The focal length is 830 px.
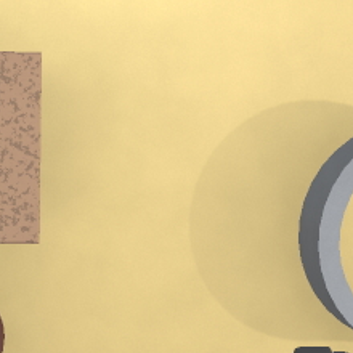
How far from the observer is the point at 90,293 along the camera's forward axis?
0.332 meters

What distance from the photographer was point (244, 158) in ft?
1.115

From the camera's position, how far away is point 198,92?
33.5 cm

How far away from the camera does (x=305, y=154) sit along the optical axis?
1.128 ft

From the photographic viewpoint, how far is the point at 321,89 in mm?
343

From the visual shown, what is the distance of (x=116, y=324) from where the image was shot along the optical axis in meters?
0.335

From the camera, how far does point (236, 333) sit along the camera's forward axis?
343mm

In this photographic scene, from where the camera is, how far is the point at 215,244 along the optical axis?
1.115 feet
